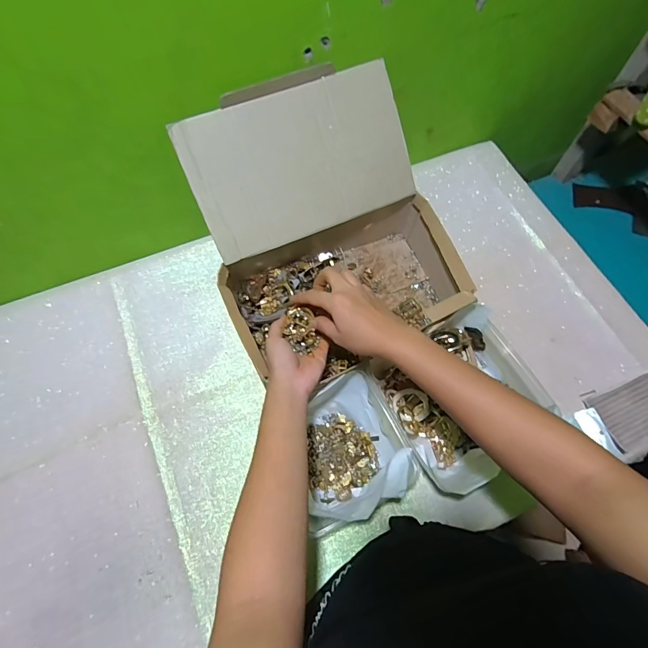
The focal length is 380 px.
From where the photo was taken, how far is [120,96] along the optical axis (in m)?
0.462

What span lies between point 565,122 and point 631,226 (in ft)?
0.909

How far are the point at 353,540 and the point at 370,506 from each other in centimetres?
8.7

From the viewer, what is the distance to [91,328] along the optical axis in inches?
24.91

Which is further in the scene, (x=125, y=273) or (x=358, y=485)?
(x=125, y=273)

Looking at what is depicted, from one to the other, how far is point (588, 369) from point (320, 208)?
482 millimetres

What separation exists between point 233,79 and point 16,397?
567 millimetres

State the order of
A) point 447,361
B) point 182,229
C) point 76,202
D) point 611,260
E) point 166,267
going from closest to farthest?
point 447,361 → point 76,202 → point 182,229 → point 166,267 → point 611,260

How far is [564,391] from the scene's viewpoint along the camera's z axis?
58.5cm

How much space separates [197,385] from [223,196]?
0.926ft

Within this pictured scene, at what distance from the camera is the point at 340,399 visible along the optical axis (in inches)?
21.78

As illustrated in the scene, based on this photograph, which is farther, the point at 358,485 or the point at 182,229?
the point at 182,229

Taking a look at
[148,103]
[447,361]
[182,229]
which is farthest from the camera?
[182,229]

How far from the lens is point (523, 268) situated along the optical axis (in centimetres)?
66.1

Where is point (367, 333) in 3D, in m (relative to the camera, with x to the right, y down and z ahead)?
(0.046, 0.010, 0.398)

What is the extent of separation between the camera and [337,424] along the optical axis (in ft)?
1.786

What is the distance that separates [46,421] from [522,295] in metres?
0.783

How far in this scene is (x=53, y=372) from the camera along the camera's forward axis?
0.607 m

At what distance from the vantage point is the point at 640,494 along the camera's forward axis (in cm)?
26.7

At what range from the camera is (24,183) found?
49.7 cm

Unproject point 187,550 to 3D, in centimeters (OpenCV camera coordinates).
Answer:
(-17.7, 29.4, 49.6)

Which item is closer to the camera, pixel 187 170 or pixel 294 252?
pixel 187 170

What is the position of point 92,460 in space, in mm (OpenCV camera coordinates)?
(-335, 197, 550)
